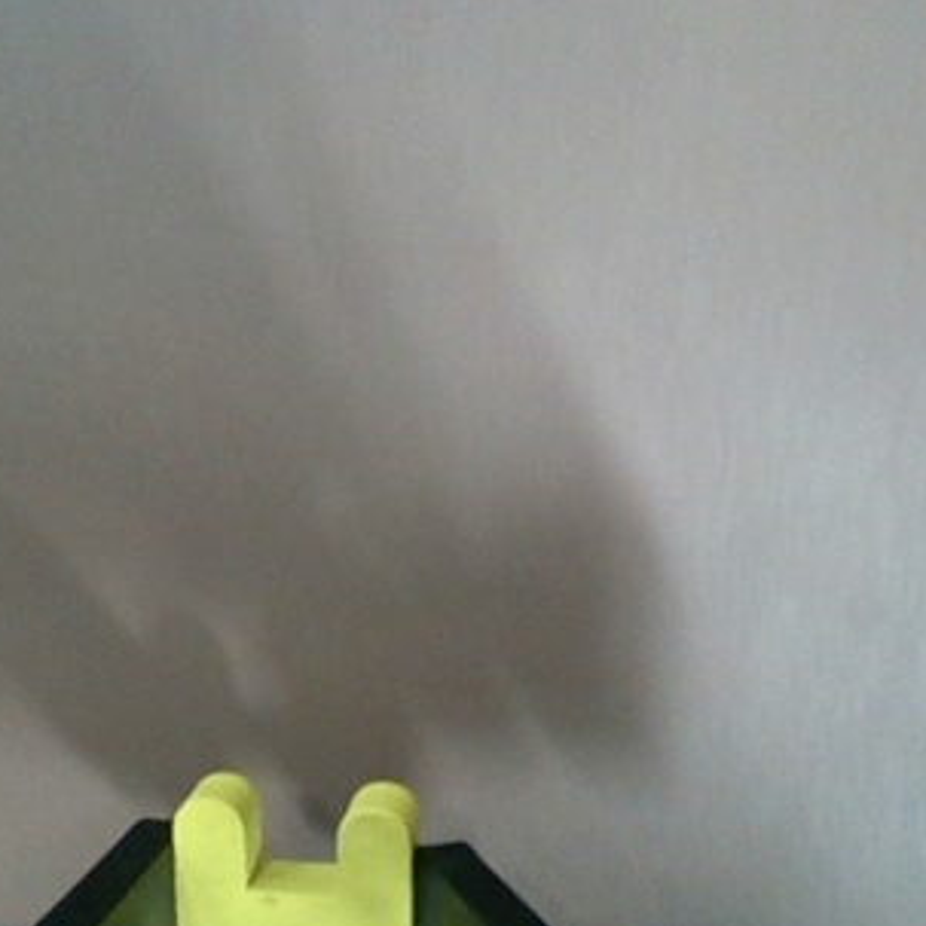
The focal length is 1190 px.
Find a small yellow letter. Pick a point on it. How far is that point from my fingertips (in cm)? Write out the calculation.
Where the fingertips would meet: at (305, 919), depth ≈ 16.4 cm
Small yellow letter: at (340, 909), depth ≈ 14.8 cm
Forward = object depth - fingertip depth = 14.8 - 16.4 = -1.6 cm
Right of the fingertips ≈ 0.5 cm
Down from the fingertips ≈ -0.7 cm
Distance = √(forward² + right² + down²) = √((-1.6)² + 0.5² + (-0.7)²) = 1.8 cm
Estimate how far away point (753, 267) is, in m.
0.152
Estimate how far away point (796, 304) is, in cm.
15.3
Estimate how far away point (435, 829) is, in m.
0.175
